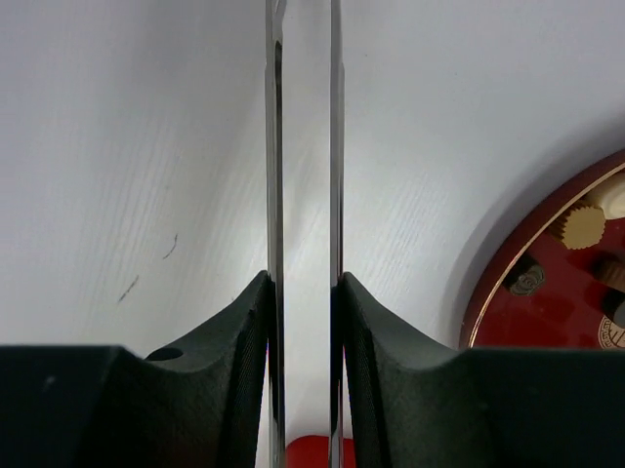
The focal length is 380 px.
1. Roughly how far is the spot at pixel (383, 234) from the spot at pixel (138, 278) in the actual scene (m)?
0.155
2. depth of the spot at pixel (396, 130)
Give it in m.
0.216
3. Estimate the distance from the camera to the spot at pixel (138, 278). Give it in m.
0.237
4. What's the depth to the spot at pixel (601, 119) (m)?
0.225
5. Is it the spot at pixel (383, 234) or the spot at pixel (133, 51) that's farther from the camera?
spot at pixel (383, 234)
6. What's the z-distance of the spot at pixel (405, 145) from the camera (m)?
0.220
7. From this vantage point, how far off is the spot at pixel (90, 62) (m)?
0.189
